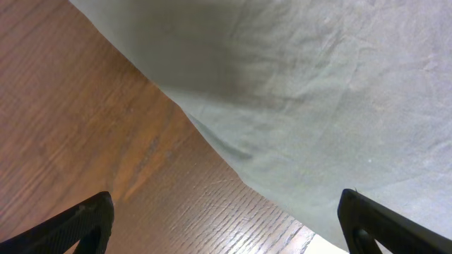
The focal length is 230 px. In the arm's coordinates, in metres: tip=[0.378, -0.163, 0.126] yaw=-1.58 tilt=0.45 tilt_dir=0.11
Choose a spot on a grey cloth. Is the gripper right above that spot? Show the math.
Grey cloth: at (306, 82)
Where the gripper would land: (231, 168)
Offset right in the image ≈ 0.061 m
Offset up in the image ≈ 0.073 m
Image right, in the arm's axes = (cos(yaw), sin(yaw)) = (cos(-1.58), sin(-1.58)) = (-0.009, -1.000)
Image up, in the arm's axes = (-sin(yaw), cos(yaw)) = (1.000, -0.009)
Move = offset right × image right + offset up × image up = 0.061 × (-0.009, -1.000) + 0.073 × (1.000, -0.009) = (0.072, -0.062) m
Target = tip + move = (0.378, -0.163) + (0.072, -0.062) = (0.450, -0.225) m
Distance to move = √(0.072² + (-0.062)²) = 0.095 m
Lined up (within 0.02 m)? 0.095 ≥ 0.02, so no
